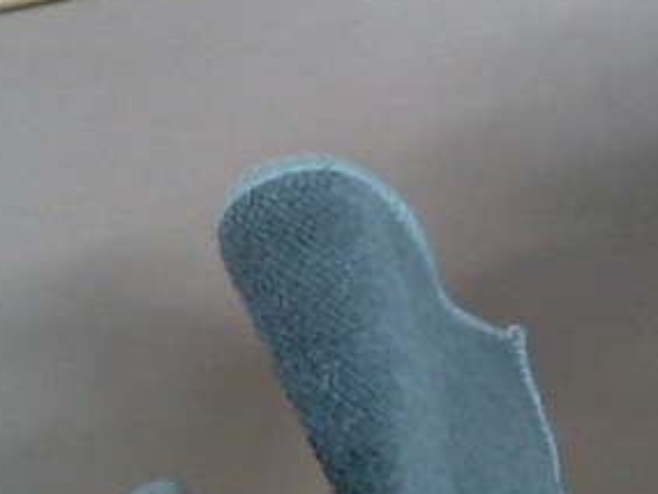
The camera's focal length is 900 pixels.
I need the actual distance from pixel (95, 421) to the cloth at (402, 402), not the on-screen one.
26.2 cm
Can you tell how far pixel (324, 206) is from the camera?
15.5 cm
Can you estimate how far pixel (395, 105) is from pixel (324, 206)?
23.7 cm
Which of these is closer to the viewer: the cloth at (402, 402) or pixel (146, 442)?
The cloth at (402, 402)
How do pixel (395, 105) and pixel (467, 490) compare, which is closer to the camera?
Pixel (467, 490)
Tell me if pixel (622, 402) is beyond 20 cm from the camera.
Yes
Find the distance between pixel (1, 229) and the camera.
37.0 cm
